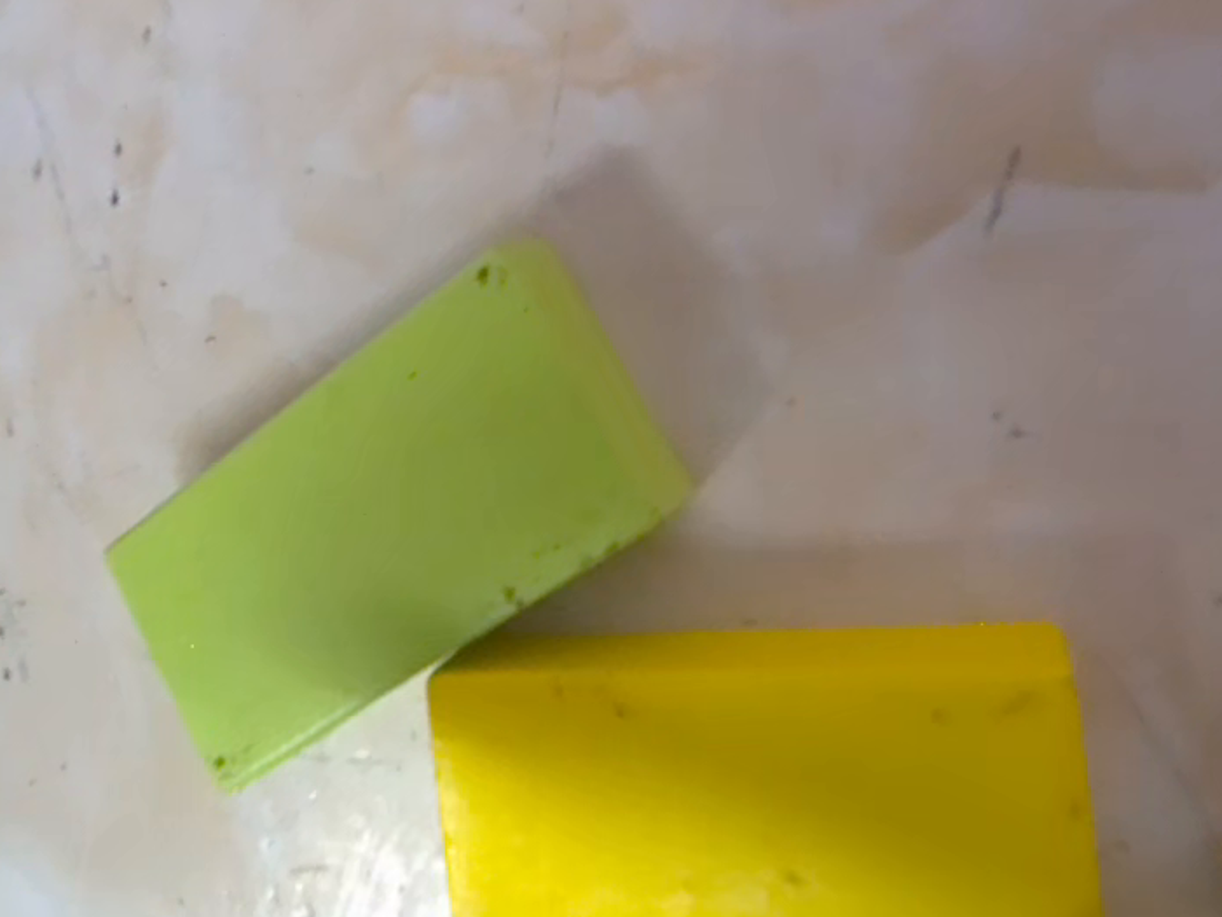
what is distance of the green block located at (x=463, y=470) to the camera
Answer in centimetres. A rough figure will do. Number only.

12

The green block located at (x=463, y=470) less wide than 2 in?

yes

